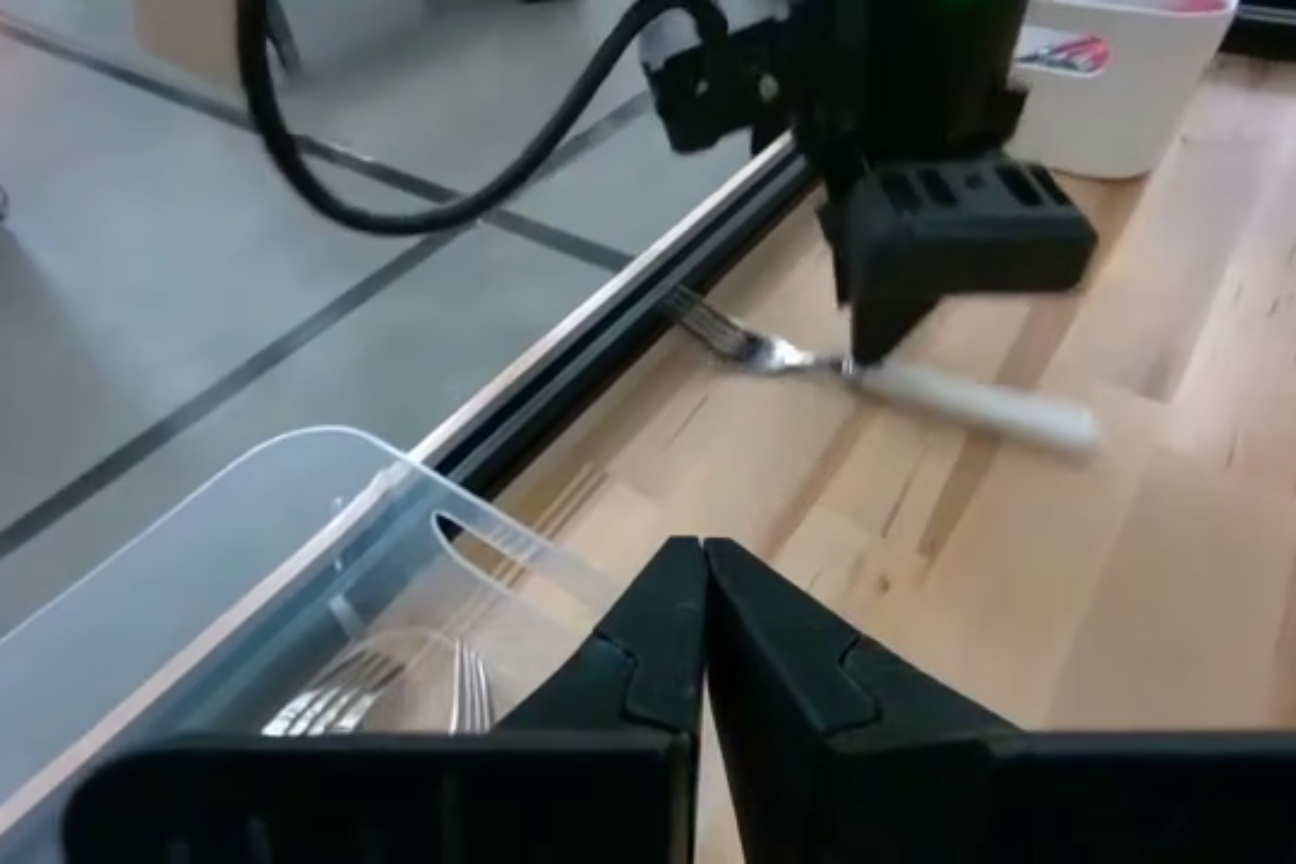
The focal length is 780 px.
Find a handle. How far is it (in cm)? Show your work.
Pixel: (1045, 421)
Endpoints: (857, 372), (1098, 436)
Apparent size = √((1098 − 857)² + (436 − 372)²) = 249 px
Physical size ≈ 8.9 cm
Depth = focal length × physical size / apparent size = 780 × 8.9 / 249 = 27.9 cm
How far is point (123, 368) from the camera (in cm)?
178.0
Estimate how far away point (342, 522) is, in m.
0.22
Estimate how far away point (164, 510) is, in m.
1.48
